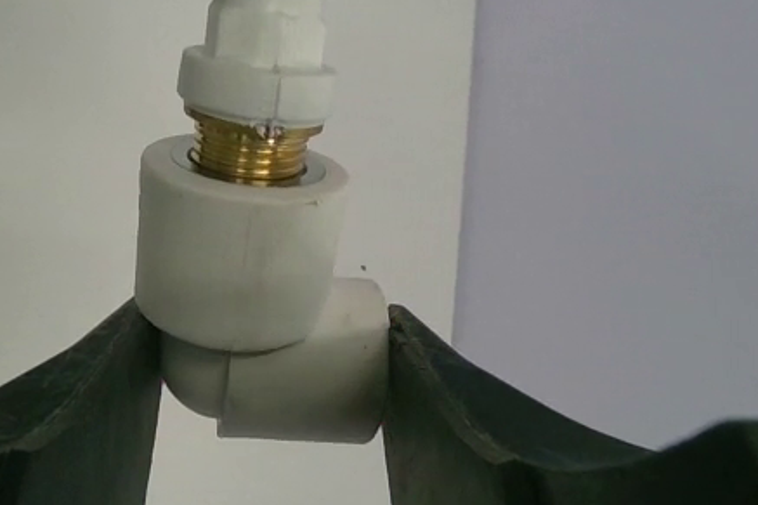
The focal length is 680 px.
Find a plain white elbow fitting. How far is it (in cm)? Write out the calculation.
Pixel: (236, 257)
Opposite edges: (140, 234), (334, 261)
Size in pixels = √((334 - 140)² + (261 - 234)²) = 196 px
Actual size ≈ 3.4 cm
Depth = focal length · actual size / size in pixels = 680 · 3.4 / 196 = 11.8 cm
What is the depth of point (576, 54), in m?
0.698
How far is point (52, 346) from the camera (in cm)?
42.9
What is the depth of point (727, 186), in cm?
59.8
